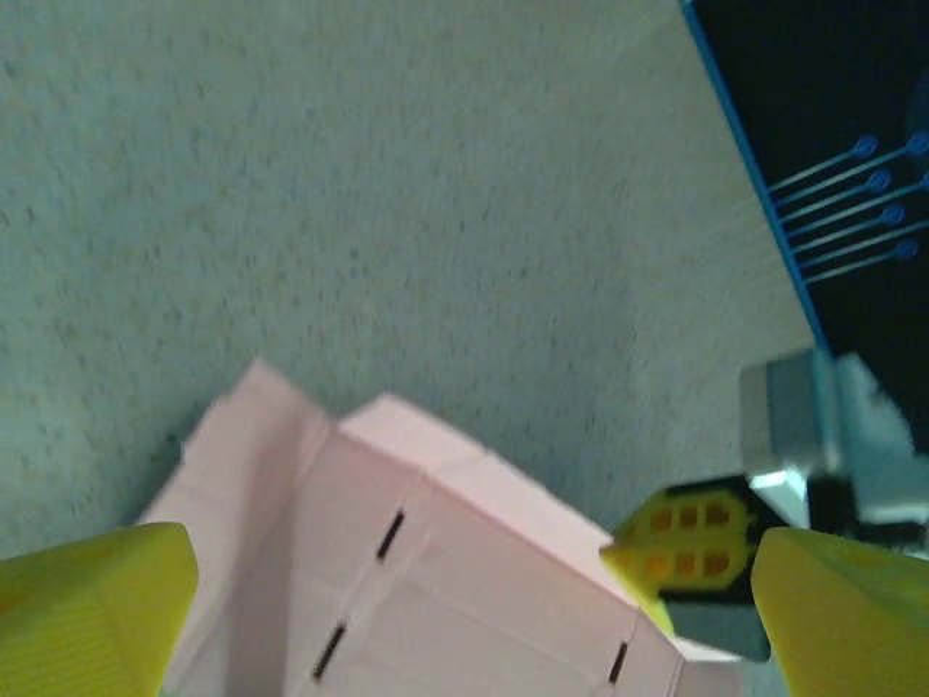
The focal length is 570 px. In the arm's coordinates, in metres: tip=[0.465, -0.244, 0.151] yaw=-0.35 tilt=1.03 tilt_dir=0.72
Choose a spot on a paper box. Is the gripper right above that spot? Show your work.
Paper box: pixel (479, 583)
Where the gripper would land: (237, 559)
Gap right in the picture ≈ 0.103 m
Gap up in the picture ≈ -0.007 m
Picture right, in the arm's axes = (cos(yaw), sin(yaw)) = (cos(-0.35), sin(-0.35)) = (0.939, -0.343)
Picture up, in the arm's axes = (-sin(yaw), cos(yaw)) = (0.343, 0.939)
Move = gap right × picture right + gap up × picture up = 0.103 × (0.939, -0.343) + (-0.007) × (0.343, 0.939) = (0.094, -0.042) m
Goal = tip + move = (0.465, -0.244) + (0.094, -0.042) = (0.559, -0.286) m
Length of the move = √(0.094² + (-0.042)²) = 0.103 m
Lined up (within 0.02 m)? 0.103 ≥ 0.02, so no
